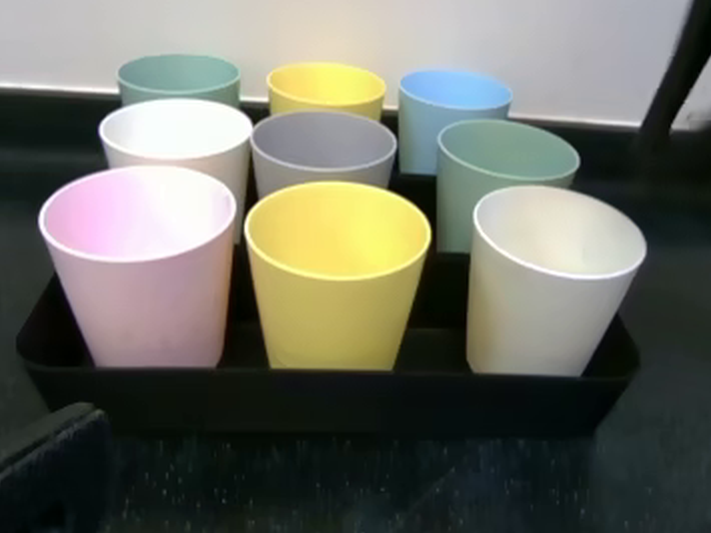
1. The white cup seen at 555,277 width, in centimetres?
Best guess: 6.5 cm.
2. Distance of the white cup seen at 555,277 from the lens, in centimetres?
Looks like 24.7 cm.
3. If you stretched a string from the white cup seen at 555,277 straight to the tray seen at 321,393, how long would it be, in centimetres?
The distance is about 10.5 cm.
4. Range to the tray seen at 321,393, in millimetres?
I'd estimate 266 mm.
